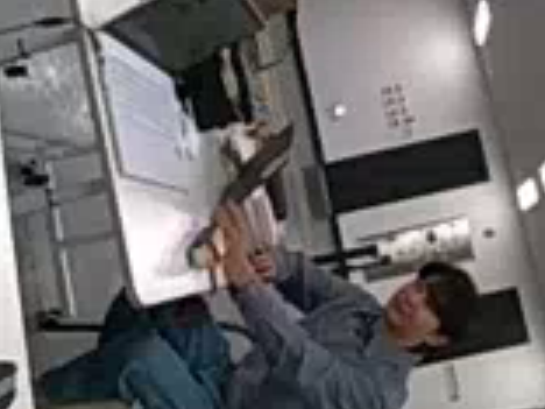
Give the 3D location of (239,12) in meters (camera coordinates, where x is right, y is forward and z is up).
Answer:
(-0.058, 1.386, 0.354)

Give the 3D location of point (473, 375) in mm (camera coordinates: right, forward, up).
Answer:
(2454, 9154, -2073)

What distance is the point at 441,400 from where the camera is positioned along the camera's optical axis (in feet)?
30.121

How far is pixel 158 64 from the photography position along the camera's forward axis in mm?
1473

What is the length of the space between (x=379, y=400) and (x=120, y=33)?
3.552ft

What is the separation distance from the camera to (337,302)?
208.4cm

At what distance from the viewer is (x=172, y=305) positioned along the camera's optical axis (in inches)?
77.33

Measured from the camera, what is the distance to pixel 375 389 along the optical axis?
6.078 feet

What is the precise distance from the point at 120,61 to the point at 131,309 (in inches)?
31.20

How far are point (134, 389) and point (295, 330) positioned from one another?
15.04 inches

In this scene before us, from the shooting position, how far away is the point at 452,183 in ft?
28.424

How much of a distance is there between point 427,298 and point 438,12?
23.454ft

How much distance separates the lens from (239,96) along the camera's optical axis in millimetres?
1765

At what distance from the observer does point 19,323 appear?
0.632 metres

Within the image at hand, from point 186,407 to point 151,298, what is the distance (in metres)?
0.660

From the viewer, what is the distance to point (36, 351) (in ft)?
7.445

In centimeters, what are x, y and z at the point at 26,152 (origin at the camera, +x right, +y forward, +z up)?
(-73.5, 237.2, 16.3)
